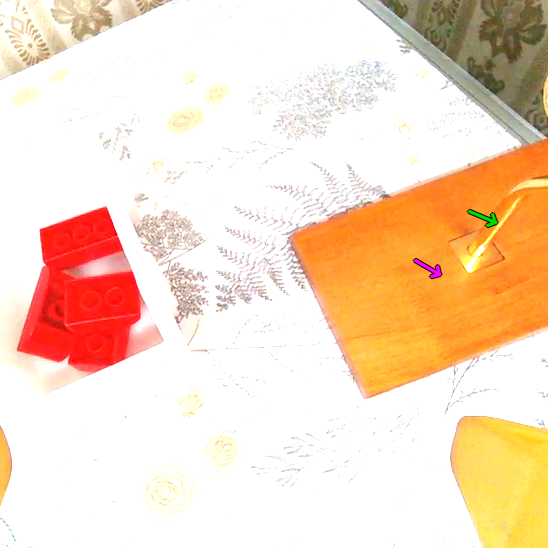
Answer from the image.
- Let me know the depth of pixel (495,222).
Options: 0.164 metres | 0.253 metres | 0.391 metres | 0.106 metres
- 0.253 metres
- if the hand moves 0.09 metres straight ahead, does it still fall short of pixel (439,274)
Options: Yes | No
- Yes
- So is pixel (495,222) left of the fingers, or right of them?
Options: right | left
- right
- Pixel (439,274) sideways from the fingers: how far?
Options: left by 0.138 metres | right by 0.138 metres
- right by 0.138 metres
